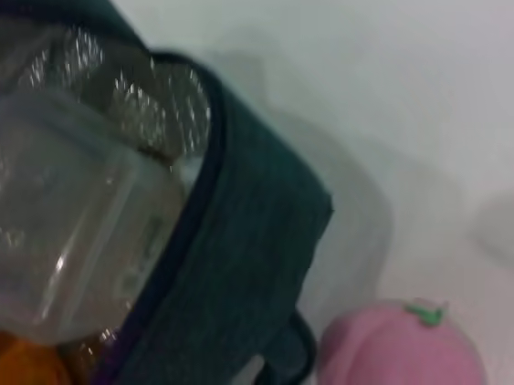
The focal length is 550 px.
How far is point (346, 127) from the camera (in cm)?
30.1
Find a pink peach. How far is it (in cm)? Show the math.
Position in the image: (400, 348)
Edge pixels: (319, 342), (472, 342)
Size in pixels = 472 − 319 = 153 px
True size ≈ 6.1 cm
Depth = focal length × true size / size in pixels = 550 × 6.1 / 153 = 21.9 cm
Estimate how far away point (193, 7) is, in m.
0.375
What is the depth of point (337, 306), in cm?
26.0
